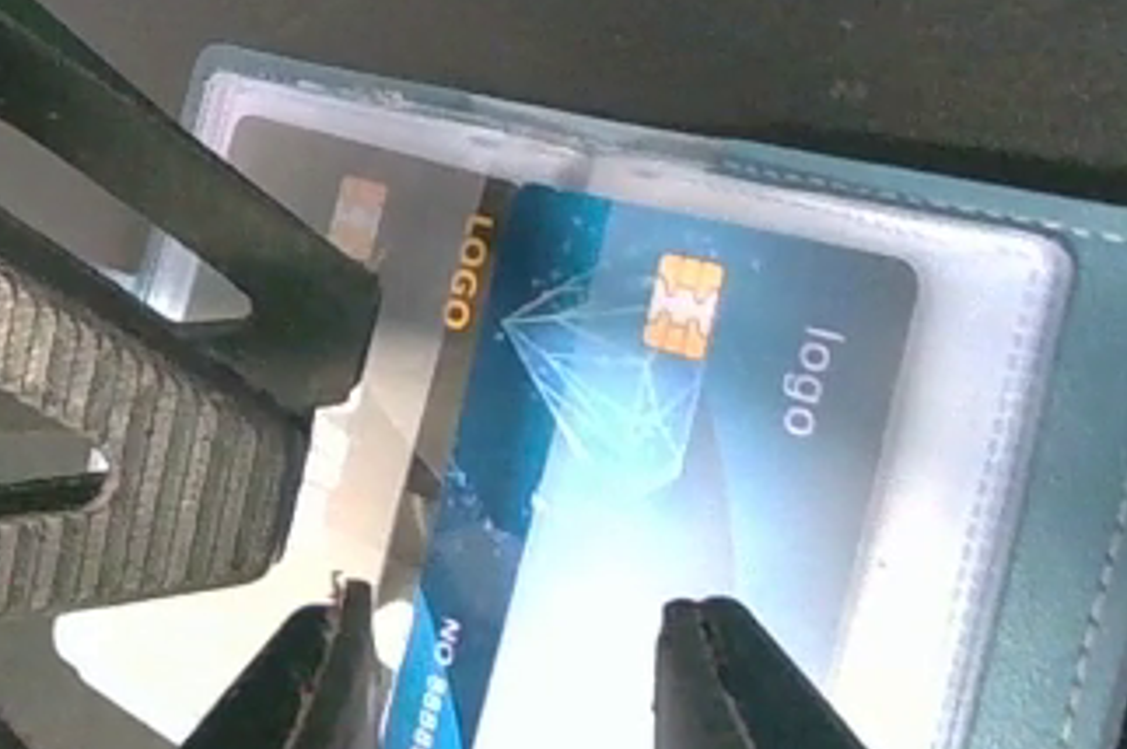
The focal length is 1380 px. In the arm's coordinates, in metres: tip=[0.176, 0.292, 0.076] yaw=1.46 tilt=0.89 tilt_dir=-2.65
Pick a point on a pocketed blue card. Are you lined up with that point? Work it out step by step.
Pocketed blue card: at (663, 365)
Where the gripper would land if lowered straight down: (823, 630)
Error right in the picture ~ -0.018 m
Error up in the picture ~ 0.028 m
Picture right, in the arm's axes = (cos(yaw), sin(yaw)) = (cos(1.46), sin(1.46)) = (0.111, 0.994)
Picture up, in the arm's axes = (-sin(yaw), cos(yaw)) = (-0.994, 0.111)
Move = error right * picture right + error up * picture up = -0.018 * (0.111, 0.994) + 0.028 * (-0.994, 0.111) = (-0.030, -0.015) m
New position = tip + move = (0.176, 0.292) + (-0.030, -0.015) = (0.146, 0.277) m
Length of the move = sqrt((-0.030)**2 + (-0.015)**2) = 0.034 m
Lined up (within 0.02 m)? 0.034 >= 0.02, so no
